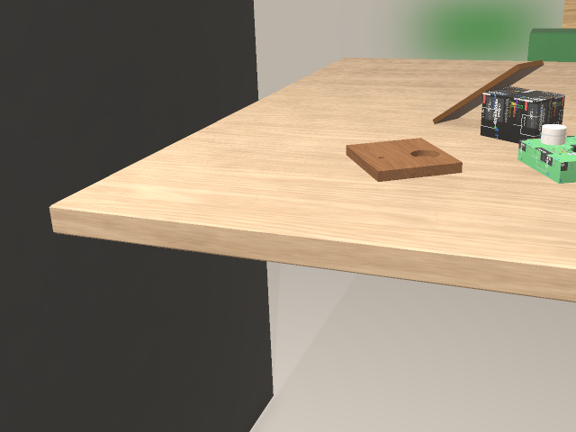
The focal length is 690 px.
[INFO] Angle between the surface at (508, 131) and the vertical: 0 degrees
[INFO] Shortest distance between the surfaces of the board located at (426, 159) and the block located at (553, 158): 7.6 cm
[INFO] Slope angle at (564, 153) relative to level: 0 degrees
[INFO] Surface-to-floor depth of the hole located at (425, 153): 0.7 cm
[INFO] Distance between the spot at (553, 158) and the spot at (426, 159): 12.5 cm
